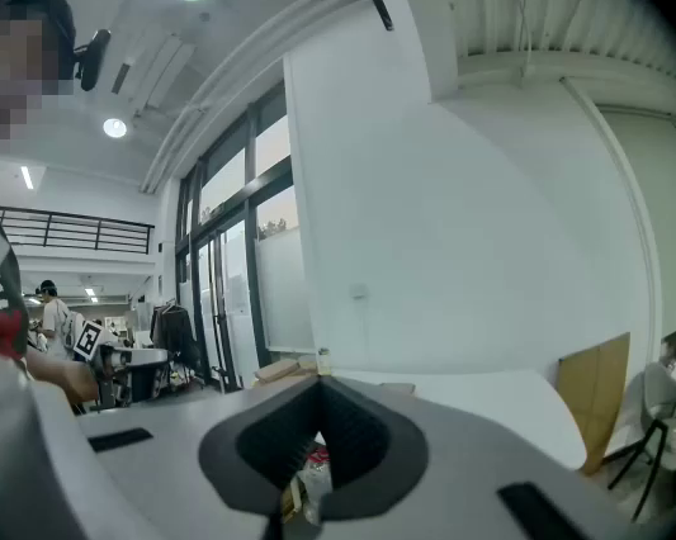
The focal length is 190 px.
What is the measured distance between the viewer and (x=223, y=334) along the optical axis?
7.309 feet

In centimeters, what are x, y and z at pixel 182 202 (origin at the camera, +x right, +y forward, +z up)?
(-360.1, 354.9, 164.0)

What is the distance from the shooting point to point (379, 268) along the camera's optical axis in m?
1.135

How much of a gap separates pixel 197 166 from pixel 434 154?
4519mm

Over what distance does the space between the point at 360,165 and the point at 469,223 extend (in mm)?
782

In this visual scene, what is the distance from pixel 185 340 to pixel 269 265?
6.544ft

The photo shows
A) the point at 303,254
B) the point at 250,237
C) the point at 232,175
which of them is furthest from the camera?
the point at 232,175

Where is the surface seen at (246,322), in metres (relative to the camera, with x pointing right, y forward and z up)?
(-1.085, 2.083, -0.627)

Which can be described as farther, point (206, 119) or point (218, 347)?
point (206, 119)

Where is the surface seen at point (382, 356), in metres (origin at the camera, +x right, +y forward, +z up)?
(0.272, 1.079, -0.518)

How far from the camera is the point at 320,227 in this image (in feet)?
4.399

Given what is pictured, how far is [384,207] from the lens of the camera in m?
1.147

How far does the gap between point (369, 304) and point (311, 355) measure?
33.30 inches

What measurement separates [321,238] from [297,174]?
2.034 ft

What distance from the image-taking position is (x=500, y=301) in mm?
831

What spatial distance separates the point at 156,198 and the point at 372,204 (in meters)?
6.152

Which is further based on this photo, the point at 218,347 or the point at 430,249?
the point at 218,347

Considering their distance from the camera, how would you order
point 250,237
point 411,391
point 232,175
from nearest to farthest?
1. point 411,391
2. point 250,237
3. point 232,175

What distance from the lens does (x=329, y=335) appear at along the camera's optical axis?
1.247 m

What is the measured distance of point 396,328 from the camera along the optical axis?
1059mm

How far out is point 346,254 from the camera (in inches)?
48.66

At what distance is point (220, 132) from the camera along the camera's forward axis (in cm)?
298.4

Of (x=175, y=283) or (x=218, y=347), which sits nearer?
(x=218, y=347)
